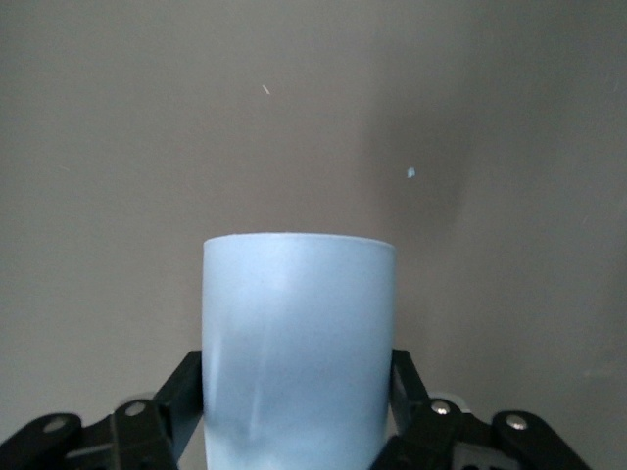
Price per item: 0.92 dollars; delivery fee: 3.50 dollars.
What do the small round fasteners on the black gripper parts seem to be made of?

They seem to be made of shiny metal.

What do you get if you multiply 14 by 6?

Multiplying 14 by 6 gives 84.

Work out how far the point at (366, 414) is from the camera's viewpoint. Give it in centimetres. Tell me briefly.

Somewhere near 12.0 cm.

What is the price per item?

0.92 dollars

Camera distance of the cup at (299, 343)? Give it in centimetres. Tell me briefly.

11.1 cm or so.

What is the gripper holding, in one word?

Cup

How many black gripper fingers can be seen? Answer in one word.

Two

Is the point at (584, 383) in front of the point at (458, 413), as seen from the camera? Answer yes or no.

no

